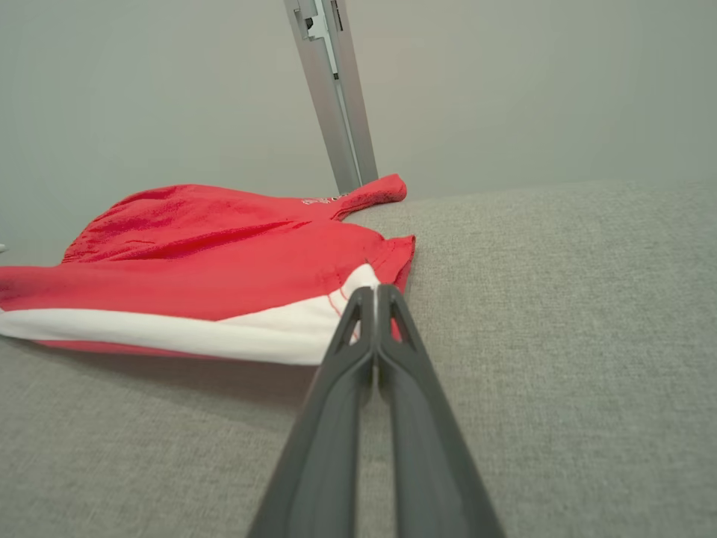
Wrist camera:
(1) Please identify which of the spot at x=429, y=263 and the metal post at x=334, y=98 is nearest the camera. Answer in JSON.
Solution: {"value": "spot at x=429, y=263"}
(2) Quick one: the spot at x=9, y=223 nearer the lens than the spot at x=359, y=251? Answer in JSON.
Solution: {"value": false}
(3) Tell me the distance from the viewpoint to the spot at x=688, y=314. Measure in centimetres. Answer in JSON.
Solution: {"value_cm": 16.3}
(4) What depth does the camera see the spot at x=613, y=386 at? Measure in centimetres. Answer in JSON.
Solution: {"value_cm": 14.4}
